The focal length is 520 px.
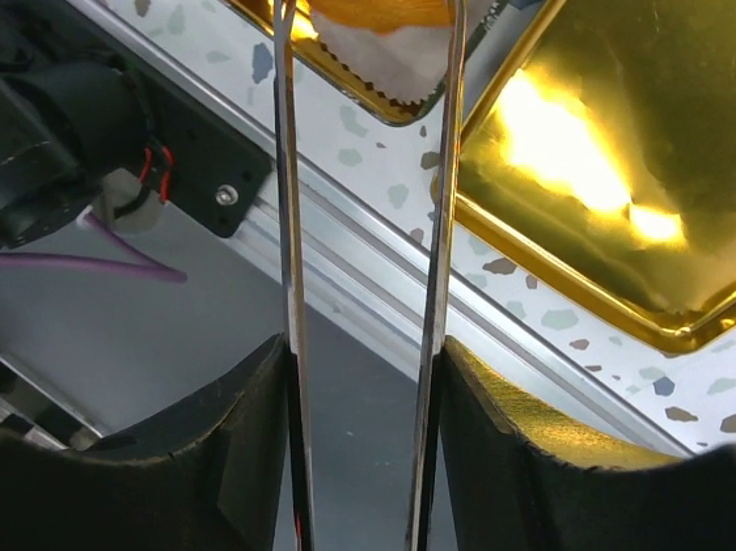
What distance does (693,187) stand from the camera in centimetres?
24.6

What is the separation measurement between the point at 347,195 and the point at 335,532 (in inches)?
14.57

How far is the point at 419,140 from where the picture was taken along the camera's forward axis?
10.87 inches

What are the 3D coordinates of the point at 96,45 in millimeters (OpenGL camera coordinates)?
(-154, 130, -291)

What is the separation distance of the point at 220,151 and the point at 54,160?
0.103m

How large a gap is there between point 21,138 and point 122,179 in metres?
0.145

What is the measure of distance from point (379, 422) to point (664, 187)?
258mm

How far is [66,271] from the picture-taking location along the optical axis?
41.9 cm

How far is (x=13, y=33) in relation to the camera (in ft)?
0.985

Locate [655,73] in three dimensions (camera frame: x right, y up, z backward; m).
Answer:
(0.127, 0.089, -0.226)

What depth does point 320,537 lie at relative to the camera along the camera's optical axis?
1.733 ft

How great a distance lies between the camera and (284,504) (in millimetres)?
512

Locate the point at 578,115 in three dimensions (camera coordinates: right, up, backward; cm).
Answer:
(10.0, 7.6, -24.4)

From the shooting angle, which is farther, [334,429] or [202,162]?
[334,429]

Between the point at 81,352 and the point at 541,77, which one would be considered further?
the point at 81,352

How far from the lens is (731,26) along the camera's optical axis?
20.9cm

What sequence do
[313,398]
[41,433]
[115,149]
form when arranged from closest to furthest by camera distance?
[115,149] → [313,398] → [41,433]

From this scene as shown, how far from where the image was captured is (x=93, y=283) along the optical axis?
0.417 metres

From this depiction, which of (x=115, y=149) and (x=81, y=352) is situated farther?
(x=81, y=352)

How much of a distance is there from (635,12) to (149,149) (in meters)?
0.267

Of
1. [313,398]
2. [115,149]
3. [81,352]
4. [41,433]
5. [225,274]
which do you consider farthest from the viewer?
[41,433]

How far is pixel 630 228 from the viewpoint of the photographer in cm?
26.6

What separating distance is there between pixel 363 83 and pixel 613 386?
24.0 centimetres
